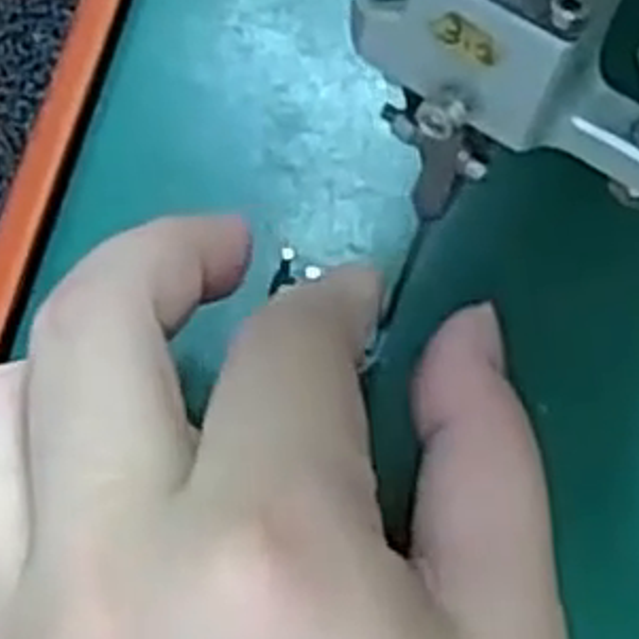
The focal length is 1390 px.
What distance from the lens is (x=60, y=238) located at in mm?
282

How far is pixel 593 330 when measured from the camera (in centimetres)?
29.2

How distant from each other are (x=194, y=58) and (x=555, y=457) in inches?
4.57

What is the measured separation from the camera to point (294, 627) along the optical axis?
18.0 centimetres

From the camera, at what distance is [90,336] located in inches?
8.13

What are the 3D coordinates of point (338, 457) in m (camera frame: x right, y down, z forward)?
(0.002, 0.019, 0.198)

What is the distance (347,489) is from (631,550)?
0.10 meters

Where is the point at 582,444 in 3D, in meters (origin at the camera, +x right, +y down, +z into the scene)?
(0.052, 0.024, 0.288)

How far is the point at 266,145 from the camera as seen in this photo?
12.07 inches

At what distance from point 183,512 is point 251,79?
14.4 cm

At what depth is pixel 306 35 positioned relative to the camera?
0.32m

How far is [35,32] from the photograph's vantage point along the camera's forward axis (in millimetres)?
306

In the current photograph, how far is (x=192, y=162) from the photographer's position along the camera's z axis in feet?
0.98

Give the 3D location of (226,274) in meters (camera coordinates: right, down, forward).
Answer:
(-0.016, -0.008, 0.242)

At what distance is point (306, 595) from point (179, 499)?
2.3 cm

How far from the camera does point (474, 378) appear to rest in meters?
0.25
